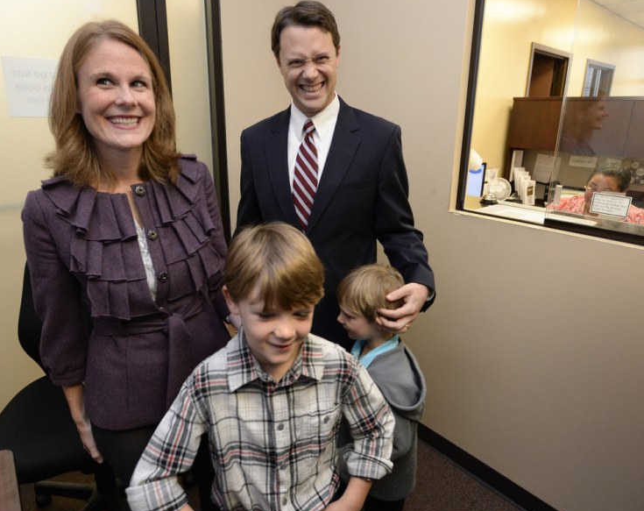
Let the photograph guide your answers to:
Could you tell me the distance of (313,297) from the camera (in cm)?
91

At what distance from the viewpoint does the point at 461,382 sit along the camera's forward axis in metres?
2.13

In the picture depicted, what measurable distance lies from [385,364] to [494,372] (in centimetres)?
91

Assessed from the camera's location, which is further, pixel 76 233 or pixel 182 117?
pixel 182 117

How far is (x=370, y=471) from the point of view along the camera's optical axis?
103 centimetres

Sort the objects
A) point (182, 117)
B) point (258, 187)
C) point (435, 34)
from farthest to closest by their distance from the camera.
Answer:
point (182, 117) → point (435, 34) → point (258, 187)

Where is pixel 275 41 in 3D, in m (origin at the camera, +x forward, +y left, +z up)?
(1.32, 0.14, 0.63)

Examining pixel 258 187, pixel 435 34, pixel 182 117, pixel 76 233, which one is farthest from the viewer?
pixel 182 117

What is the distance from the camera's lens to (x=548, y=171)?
105 inches

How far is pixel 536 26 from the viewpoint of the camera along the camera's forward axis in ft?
9.51

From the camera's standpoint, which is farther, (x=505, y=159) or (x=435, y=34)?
(x=505, y=159)

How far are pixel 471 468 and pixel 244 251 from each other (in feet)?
6.09

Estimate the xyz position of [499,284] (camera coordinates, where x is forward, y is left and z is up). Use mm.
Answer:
(1904, -749, -122)

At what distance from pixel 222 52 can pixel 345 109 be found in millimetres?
1320

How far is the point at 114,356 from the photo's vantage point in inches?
42.3

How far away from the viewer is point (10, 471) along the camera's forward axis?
93 cm

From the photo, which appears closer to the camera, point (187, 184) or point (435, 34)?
point (187, 184)

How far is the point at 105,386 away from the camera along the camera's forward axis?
1.08 meters

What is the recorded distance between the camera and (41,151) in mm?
2086

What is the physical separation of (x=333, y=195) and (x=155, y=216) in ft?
1.63

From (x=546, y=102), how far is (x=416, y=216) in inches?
47.5

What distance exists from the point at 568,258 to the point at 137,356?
1.50m

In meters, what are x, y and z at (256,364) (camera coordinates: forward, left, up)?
(0.92, 0.14, -0.22)
